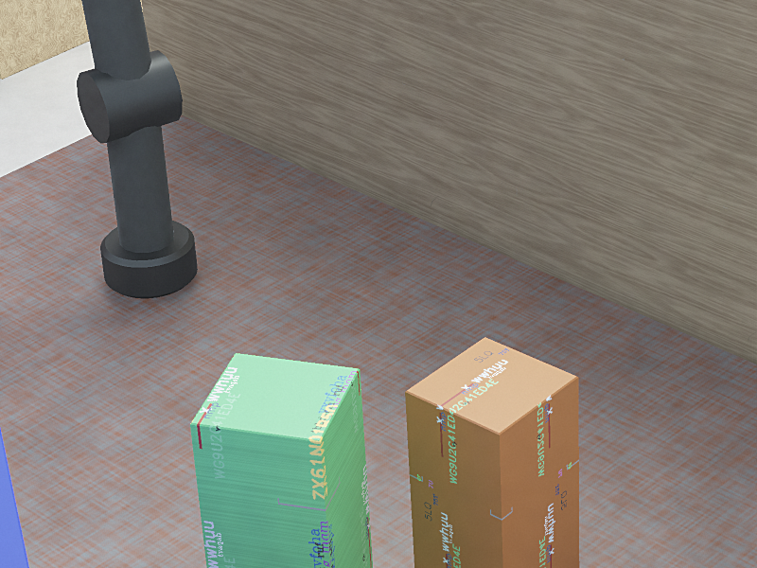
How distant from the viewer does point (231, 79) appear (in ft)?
6.392

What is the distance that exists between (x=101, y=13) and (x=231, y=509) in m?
0.529

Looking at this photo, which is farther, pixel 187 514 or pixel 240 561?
pixel 187 514

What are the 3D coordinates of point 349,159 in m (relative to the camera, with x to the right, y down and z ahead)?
(-0.025, -0.106, 1.876)

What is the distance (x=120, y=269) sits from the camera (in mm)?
1732

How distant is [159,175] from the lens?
1710 millimetres

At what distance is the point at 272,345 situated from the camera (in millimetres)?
1678

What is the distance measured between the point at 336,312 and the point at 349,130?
212 millimetres

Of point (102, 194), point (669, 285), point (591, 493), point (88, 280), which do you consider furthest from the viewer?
point (102, 194)

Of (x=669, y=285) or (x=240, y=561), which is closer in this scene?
(x=240, y=561)

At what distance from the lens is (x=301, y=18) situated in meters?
1.844

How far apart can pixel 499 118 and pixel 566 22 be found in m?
0.123

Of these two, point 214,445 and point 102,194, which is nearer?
point 214,445

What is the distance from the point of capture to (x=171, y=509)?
1508 millimetres

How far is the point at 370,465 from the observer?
1.540 meters

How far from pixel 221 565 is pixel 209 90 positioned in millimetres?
787

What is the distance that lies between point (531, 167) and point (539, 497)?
1.612 ft

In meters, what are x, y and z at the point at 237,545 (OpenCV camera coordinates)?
(-0.081, 0.149, 1.258)

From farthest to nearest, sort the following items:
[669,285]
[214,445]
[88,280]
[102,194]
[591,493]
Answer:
1. [102,194]
2. [88,280]
3. [669,285]
4. [591,493]
5. [214,445]

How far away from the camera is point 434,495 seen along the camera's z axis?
4.216 feet

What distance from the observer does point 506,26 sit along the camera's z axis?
1.672 meters

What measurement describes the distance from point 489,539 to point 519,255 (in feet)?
1.749

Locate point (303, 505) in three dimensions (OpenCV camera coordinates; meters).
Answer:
(-0.042, 0.123, 1.228)
